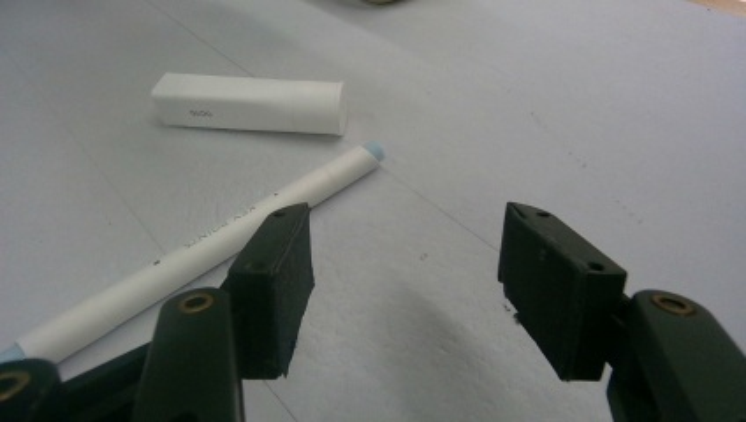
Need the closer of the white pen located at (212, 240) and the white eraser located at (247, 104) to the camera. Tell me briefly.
The white pen, it seems.
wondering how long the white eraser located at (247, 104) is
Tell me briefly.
Best guess, 8.9 cm.
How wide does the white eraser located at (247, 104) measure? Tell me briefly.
Close to 2.4 cm.
